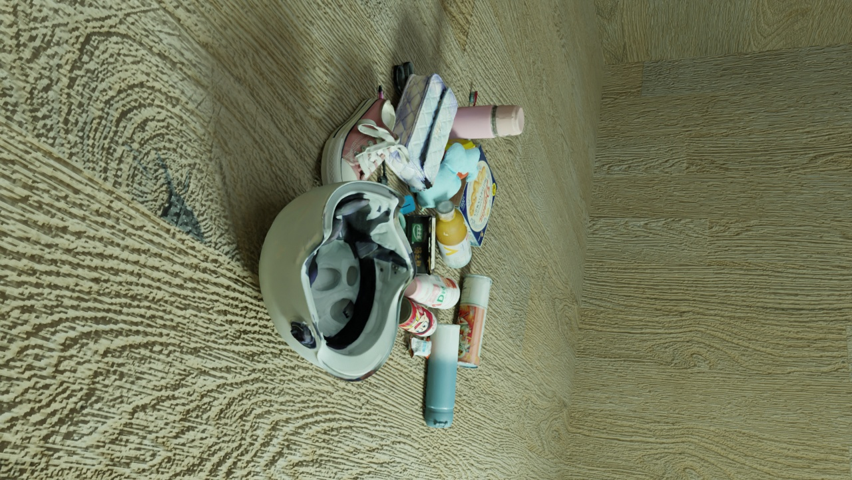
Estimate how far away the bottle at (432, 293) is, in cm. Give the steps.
Opposite edges: (410, 283), (459, 299)
Real size ~ 10.2 cm
Apparent size = sqrt((459 - 410)**2 + (299 - 283)**2) = 52 px
Focal length ~ 610 px
Distance = focal length * real size / apparent size = 610 * 10.2 / 52 = 119.7 cm
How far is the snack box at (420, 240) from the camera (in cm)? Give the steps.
Opposite edges: (420, 215), (421, 274)
Real size ~ 11.3 cm
Apparent size = sqrt((421 - 420)**2 + (274 - 215)**2) = 59 px
Distance = focal length * real size / apparent size = 610 * 11.3 / 59 = 116.8 cm
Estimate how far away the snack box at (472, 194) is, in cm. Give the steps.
Opposite edges: (461, 139), (480, 246)
Real size ~ 25.9 cm
Apparent size = sqrt((480 - 461)**2 + (246 - 139)**2) = 109 px
Distance = focal length * real size / apparent size = 610 * 25.9 / 109 = 144.9 cm
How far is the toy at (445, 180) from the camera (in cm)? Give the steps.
Opposite edges: (474, 145), (430, 208)
Real size ~ 15.6 cm
Apparent size = sqrt((474 - 430)**2 + (208 - 145)**2) = 77 px
Distance = focal length * real size / apparent size = 610 * 15.6 / 77 = 123.6 cm
